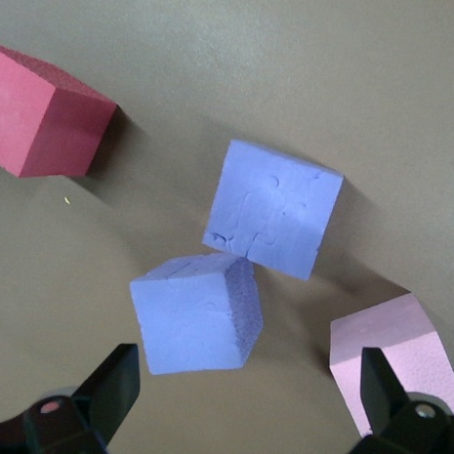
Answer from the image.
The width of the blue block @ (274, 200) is 0.061 m.
